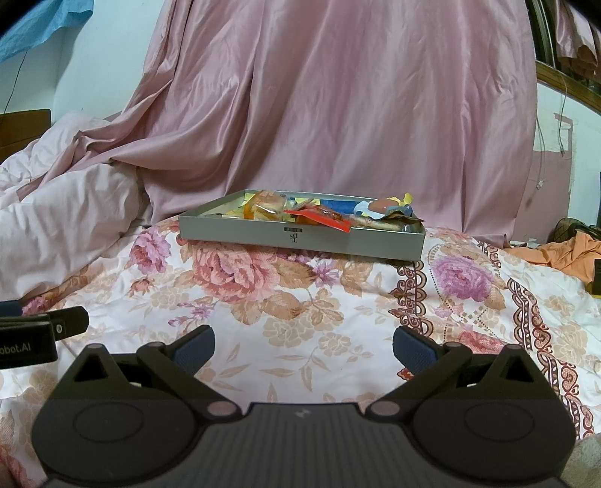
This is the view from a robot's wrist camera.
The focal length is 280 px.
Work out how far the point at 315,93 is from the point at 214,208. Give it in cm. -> 40.5 centimeters.
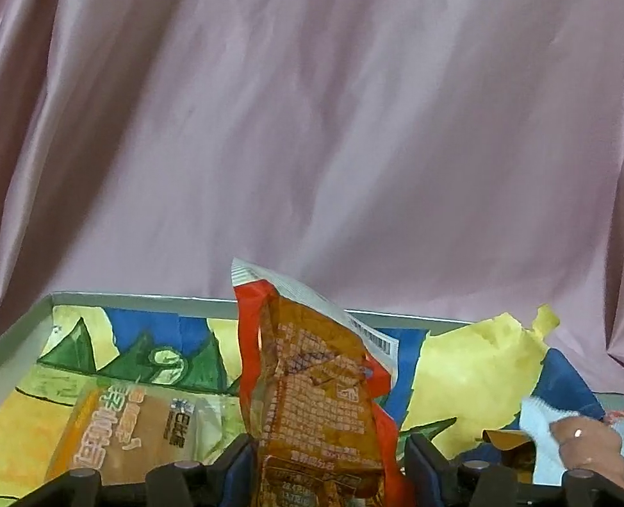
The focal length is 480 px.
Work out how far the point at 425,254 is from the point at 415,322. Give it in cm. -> 11.5 centimeters.
